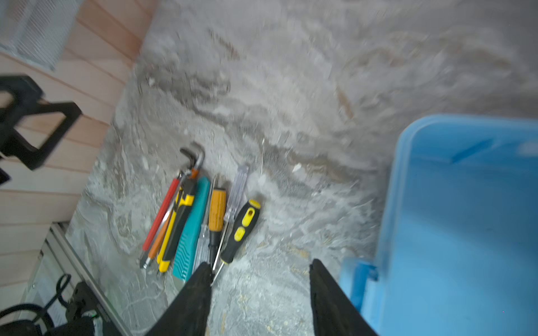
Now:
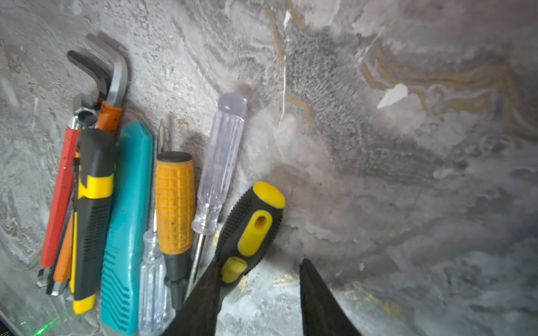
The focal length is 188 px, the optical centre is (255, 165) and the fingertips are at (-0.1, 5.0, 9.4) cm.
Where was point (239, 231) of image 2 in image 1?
[242, 216]
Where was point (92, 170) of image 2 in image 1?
[189, 192]
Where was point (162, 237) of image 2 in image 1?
[211, 222]
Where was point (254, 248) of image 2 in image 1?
[248, 223]
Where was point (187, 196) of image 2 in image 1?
[222, 205]
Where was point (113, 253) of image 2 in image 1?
[185, 235]
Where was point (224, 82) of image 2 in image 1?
[240, 161]
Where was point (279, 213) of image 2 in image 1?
[258, 210]
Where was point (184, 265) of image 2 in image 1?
[218, 238]
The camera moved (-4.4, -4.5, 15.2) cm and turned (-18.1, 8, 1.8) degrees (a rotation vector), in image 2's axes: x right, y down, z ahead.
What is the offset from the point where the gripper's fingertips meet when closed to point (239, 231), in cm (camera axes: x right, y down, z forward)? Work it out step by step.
Match in image 1: (242, 216)
Lens distortion: small
Without the rotation = (242, 216) rotated by (18.1, -8, -1.8) degrees = (217, 156)
Parallax in y = 156 - 231 = -75 px
Pixels from centre = 156 - 165 = -9 px
Depth = (focal length * move down - pixels from centre * move ahead) / parallax = (188 * (-4.5) - (-9) * 15.2) / (-75) = (-846 - (-136.8)) / (-75) = -709.2 / (-75) = 9.5 cm
Right of the camera ~ -0.8 cm
Down from the camera ~ 3.1 cm
Offset = (right, down, depth) - fingertips = (-0.8, 3.1, 9.5) - (-0.1, 5.0, 9.4) = (-0.7, -1.9, 0.1) cm
Between the fingers? maybe
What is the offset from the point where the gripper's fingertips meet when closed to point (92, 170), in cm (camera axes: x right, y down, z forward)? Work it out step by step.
Match in image 1: (189, 192)
Lens distortion: small
Without the rotation = (189, 192) rotated by (18.1, -8, -1.8) degrees = (157, 134)
Parallax in x = 157 - 92 = 65 px
Pixels from centre = 157 - 255 = -98 px
Depth = (focal length * move right - pixels from centre * move ahead) / parallax = (188 * (-4.4) - (-98) * 15.2) / 65 = (-827.2 - (-1489.6)) / 65 = 662.4 / 65 = 10.2 cm
Right of the camera = (x - centre x) * depth / focal length = (92 - 255) * 10.2 / 188 = -8.8 cm
Down from the camera = (y - centre y) * depth / focal length = (170 - 165) * 10.2 / 188 = 0.3 cm
Offset = (right, down, depth) - fingertips = (-8.8, 0.3, 10.2) - (-0.1, 5.0, 9.4) = (-8.7, -4.7, 0.8) cm
Between the fingers? no
